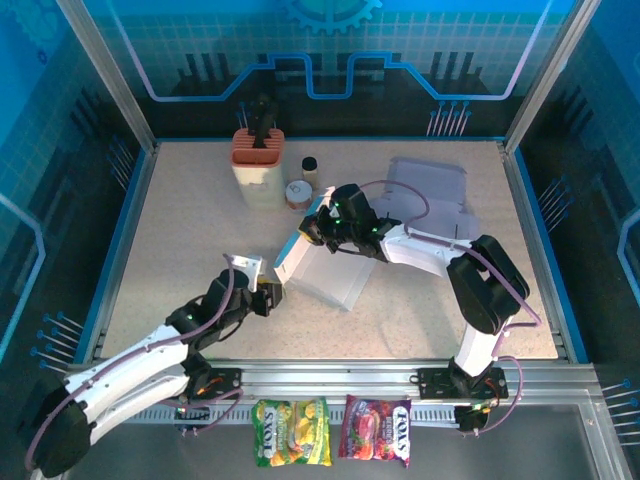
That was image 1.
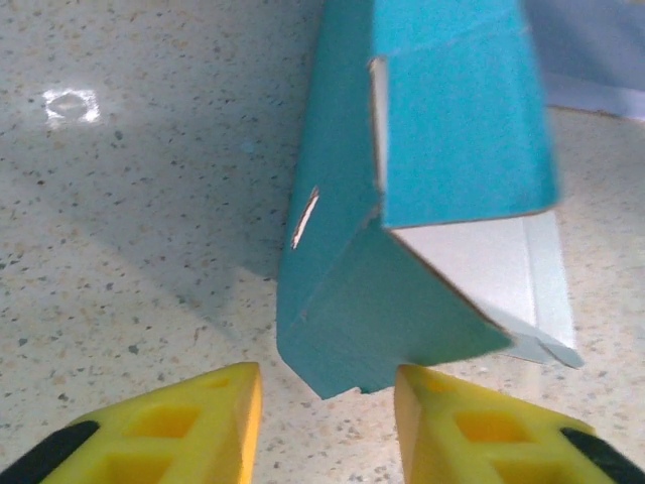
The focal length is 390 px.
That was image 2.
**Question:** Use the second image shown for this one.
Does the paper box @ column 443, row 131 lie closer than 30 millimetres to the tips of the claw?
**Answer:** No.

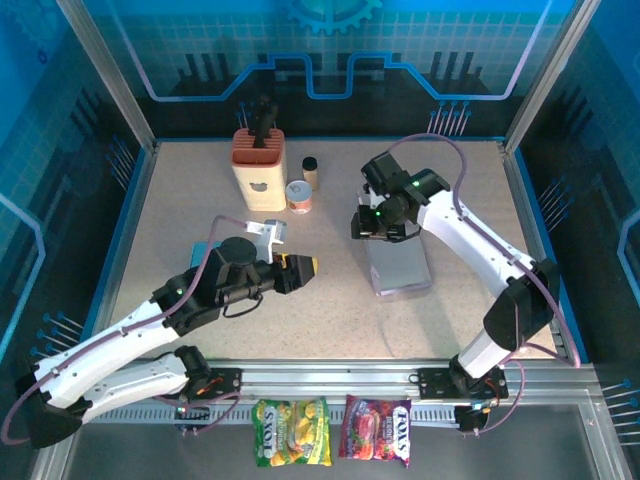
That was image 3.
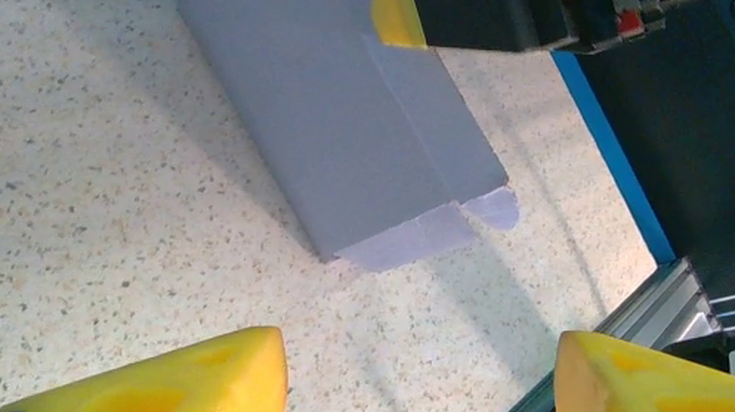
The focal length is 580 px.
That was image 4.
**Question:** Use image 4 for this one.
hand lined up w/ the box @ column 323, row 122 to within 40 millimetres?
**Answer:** No.

